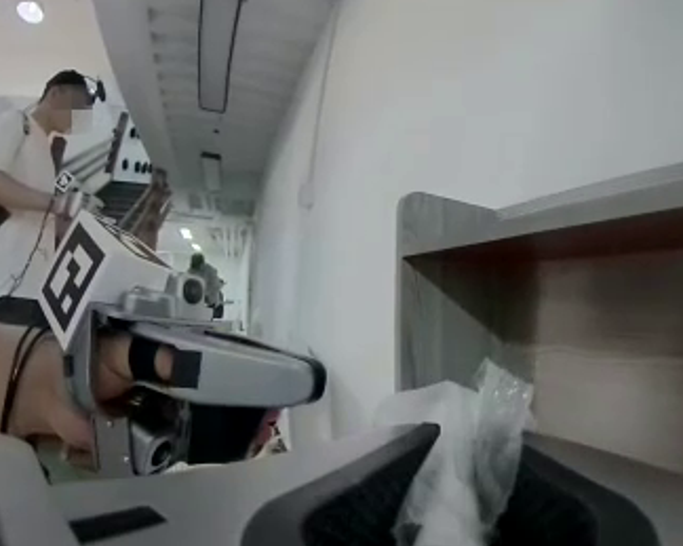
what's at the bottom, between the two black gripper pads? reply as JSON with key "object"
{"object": "crumpled clear plastic bag or wrapper"}
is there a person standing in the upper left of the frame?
yes, there is
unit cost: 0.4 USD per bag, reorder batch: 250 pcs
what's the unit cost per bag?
0.4 USD
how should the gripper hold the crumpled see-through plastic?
pinch firmly enough that it won't slip, and move slowly so it doesn't snag
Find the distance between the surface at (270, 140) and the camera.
~334.4 cm
